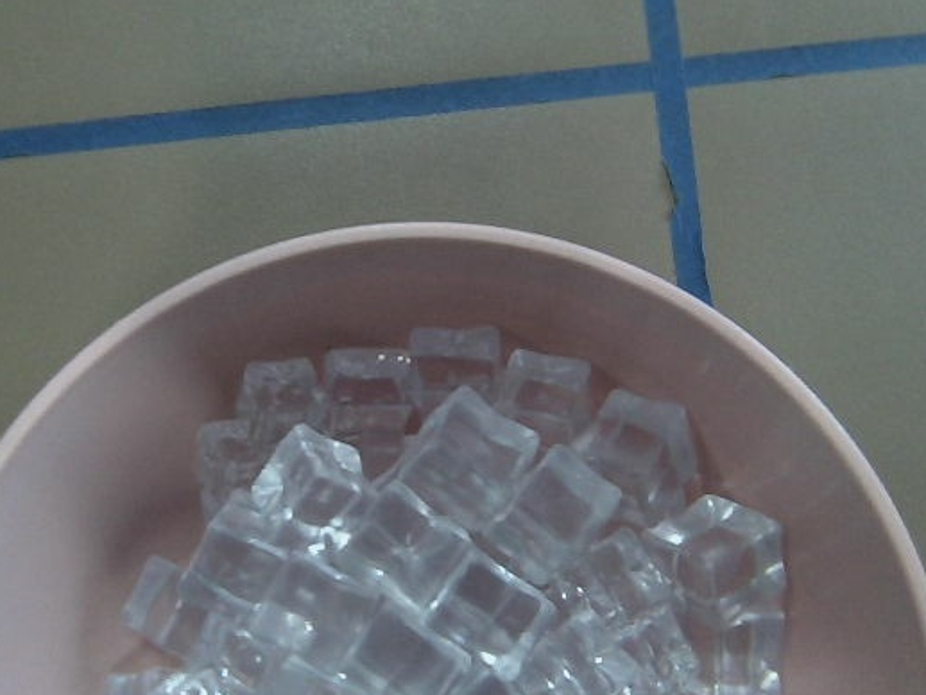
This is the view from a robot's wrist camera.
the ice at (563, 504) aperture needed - 3.0 cm.
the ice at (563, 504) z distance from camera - 19.9 cm.
